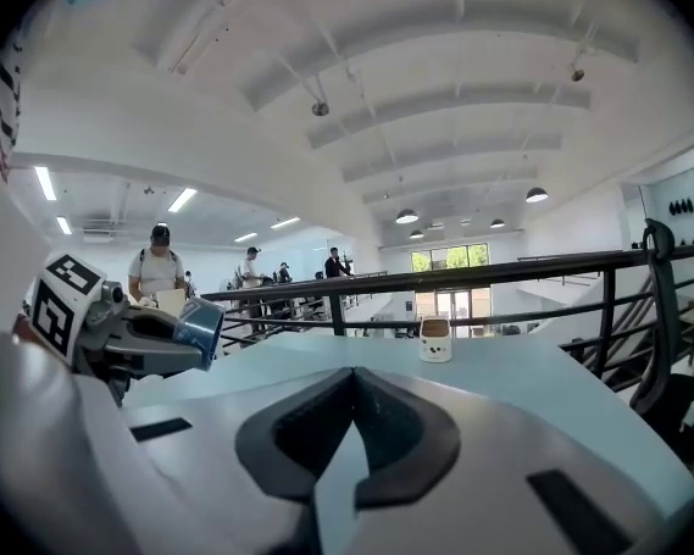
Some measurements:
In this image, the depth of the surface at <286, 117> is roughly 2.39m.
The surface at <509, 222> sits 4.84m from the camera.
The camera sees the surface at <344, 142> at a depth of 3.25m.
